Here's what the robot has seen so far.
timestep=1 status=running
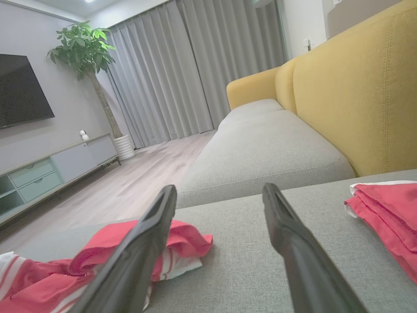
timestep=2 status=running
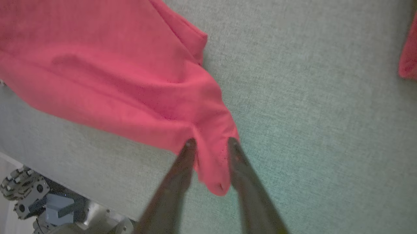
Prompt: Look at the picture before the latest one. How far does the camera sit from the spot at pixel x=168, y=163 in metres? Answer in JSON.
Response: {"value_m": 2.5}

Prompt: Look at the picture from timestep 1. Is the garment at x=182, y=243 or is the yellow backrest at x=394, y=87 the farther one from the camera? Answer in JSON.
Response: {"value": "yellow backrest"}

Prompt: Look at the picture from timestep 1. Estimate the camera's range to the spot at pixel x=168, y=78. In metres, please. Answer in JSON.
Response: {"value_m": 3.8}

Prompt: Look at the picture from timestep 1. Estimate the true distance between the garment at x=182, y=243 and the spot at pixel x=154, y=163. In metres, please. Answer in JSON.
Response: {"value_m": 2.5}

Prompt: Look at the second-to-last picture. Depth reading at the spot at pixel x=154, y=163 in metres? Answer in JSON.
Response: {"value_m": 2.7}

